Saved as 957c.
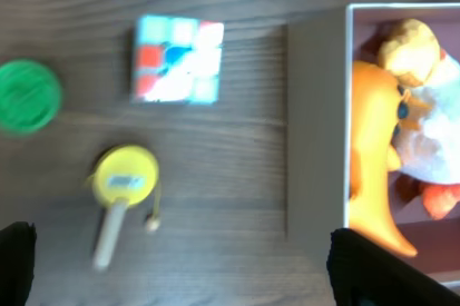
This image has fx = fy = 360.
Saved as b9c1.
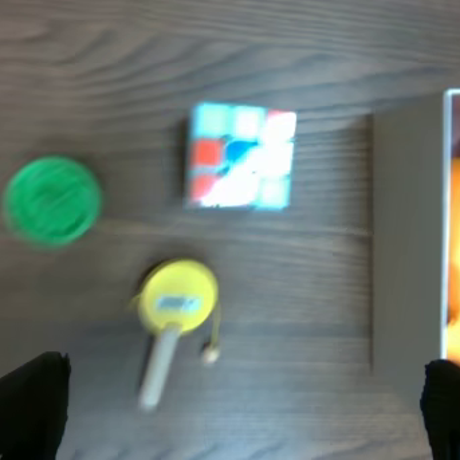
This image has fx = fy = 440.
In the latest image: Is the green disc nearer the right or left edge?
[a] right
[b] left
[b] left
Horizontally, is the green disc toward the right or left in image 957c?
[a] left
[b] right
[a] left
